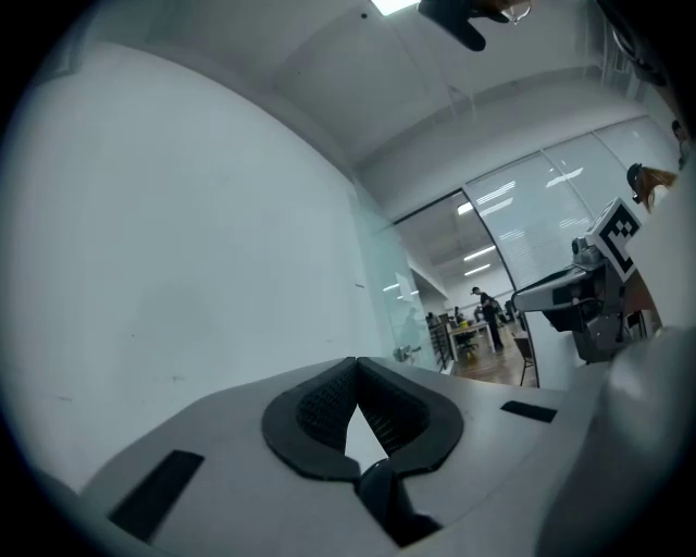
Is the distance from the camera to the point at (405, 305) smaller than the distance from the camera to the point at (312, 178)?
(a) Yes
(b) No
=> (b) No
What depth would a depth sensor at the camera report for the point at (358, 174)?
(a) 994 millimetres
(b) 1526 millimetres
(c) 2342 millimetres
=> (c) 2342 millimetres
How far apart, point to point, are the point at (401, 359) and the point at (496, 247)?
(a) 2717 millimetres
(b) 5347 millimetres
(c) 1380 millimetres
=> (c) 1380 millimetres
